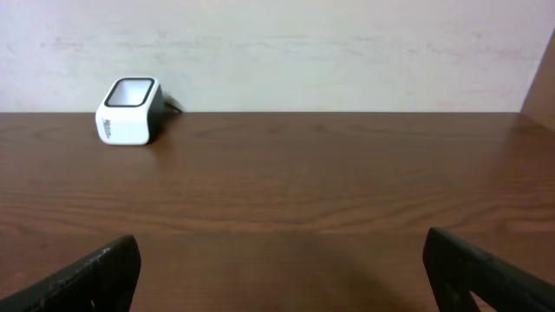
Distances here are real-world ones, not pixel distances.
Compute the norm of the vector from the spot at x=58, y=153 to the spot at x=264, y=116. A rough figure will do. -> 37cm
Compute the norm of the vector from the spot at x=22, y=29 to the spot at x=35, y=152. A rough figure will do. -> 25cm
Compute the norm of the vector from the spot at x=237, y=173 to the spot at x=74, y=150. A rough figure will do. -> 29cm
